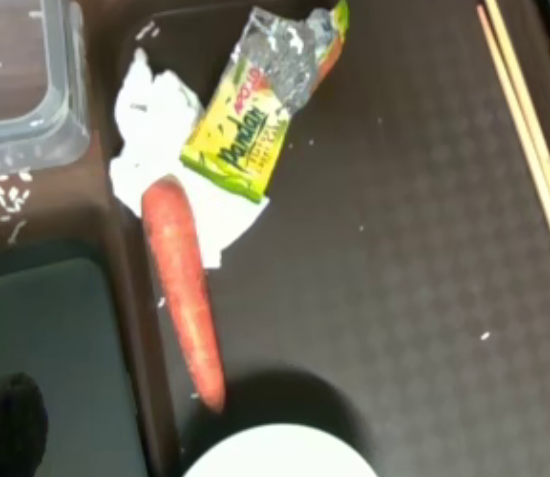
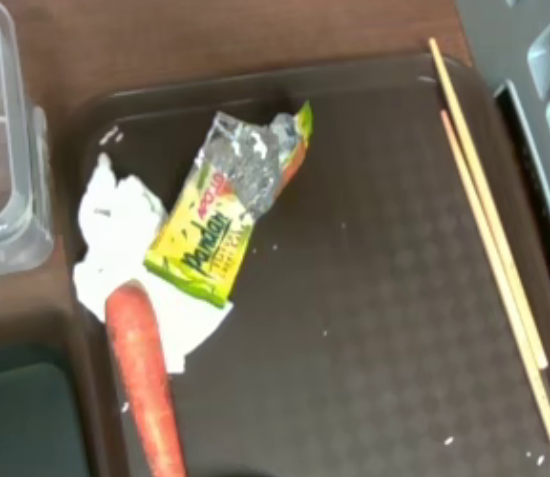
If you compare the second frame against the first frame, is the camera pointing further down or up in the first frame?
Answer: Down
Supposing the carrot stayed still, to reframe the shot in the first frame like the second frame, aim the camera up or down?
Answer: Up
